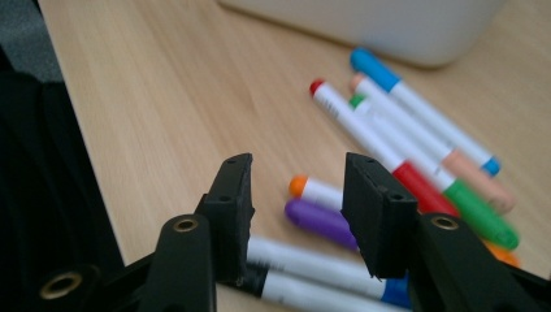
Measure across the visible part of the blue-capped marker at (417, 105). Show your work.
Real size: about 13.4 cm
Endpoints: (352, 52), (498, 171)
Apparent size = sqrt((498 - 352)^2 + (171 - 52)^2) = 188 px
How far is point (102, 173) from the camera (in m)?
0.198
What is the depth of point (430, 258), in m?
0.061
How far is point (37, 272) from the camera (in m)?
0.206
